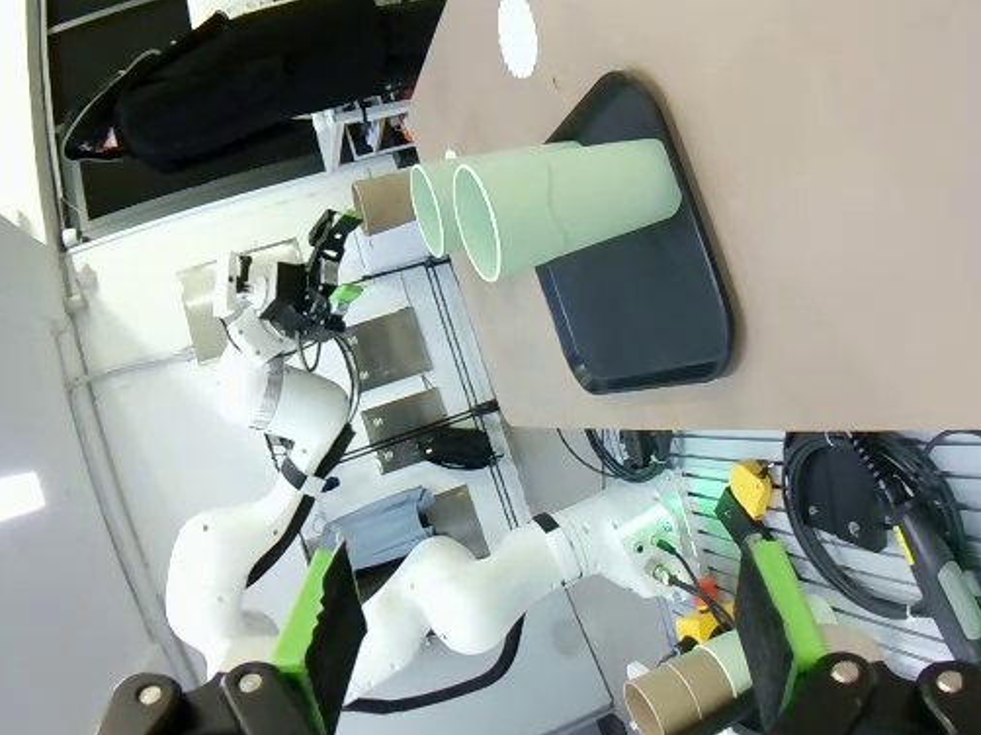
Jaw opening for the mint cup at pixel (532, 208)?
around 7.2 cm

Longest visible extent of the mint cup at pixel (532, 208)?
around 16.8 cm

